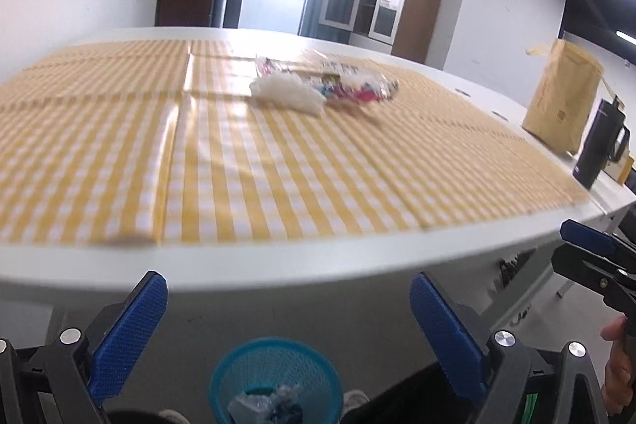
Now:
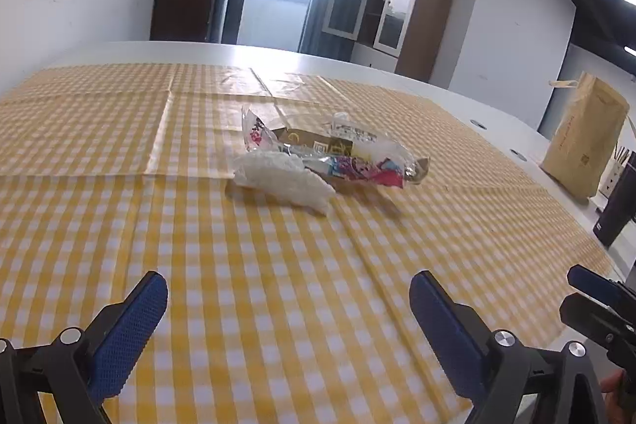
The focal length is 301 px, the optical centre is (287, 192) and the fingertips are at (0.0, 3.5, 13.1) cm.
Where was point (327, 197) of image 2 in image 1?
[321, 103]
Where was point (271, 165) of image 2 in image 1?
[278, 78]
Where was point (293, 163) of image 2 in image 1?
[295, 79]
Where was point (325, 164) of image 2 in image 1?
[319, 87]
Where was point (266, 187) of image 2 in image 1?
[274, 95]
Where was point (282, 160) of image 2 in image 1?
[286, 76]
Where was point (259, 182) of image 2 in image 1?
[269, 90]
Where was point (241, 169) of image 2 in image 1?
[256, 85]
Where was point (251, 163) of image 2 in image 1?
[264, 80]
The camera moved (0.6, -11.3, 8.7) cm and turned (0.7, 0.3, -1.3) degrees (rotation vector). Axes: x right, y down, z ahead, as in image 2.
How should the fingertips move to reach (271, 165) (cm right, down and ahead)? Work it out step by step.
In image 1: (278, 78)
Lens distortion: too large to triangulate
Depth by eye ≈ 27.8 cm
Right of the camera = (x − centre x) × depth ÷ focal length = (271 − 287) × 27.8 ÷ 301 = -1.5 cm
Down from the camera = (y − centre y) × depth ÷ focal length = (165 − 192) × 27.8 ÷ 301 = -2.5 cm
From the fingertips = (right, down, depth) − fingertips = (-1.5, -2.5, 27.8) − (0.0, 3.5, 13.1) = (-1.5, -6.0, 14.7) cm
If I closed now, would that point be between the fingertips? no
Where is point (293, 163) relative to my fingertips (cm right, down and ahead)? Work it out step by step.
In image 1: (295, 79)
Lens distortion: too large to triangulate
Depth by eye ≈ 27.8 cm
Right of the camera = (x − centre x) × depth ÷ focal length = (293 − 287) × 27.8 ÷ 301 = 0.6 cm
Down from the camera = (y − centre y) × depth ÷ focal length = (163 − 192) × 27.8 ÷ 301 = -2.7 cm
From the fingertips = (right, down, depth) − fingertips = (0.6, -2.7, 27.8) − (0.0, 3.5, 13.1) = (0.6, -6.2, 14.7) cm
If I closed now, would that point be between the fingertips? no
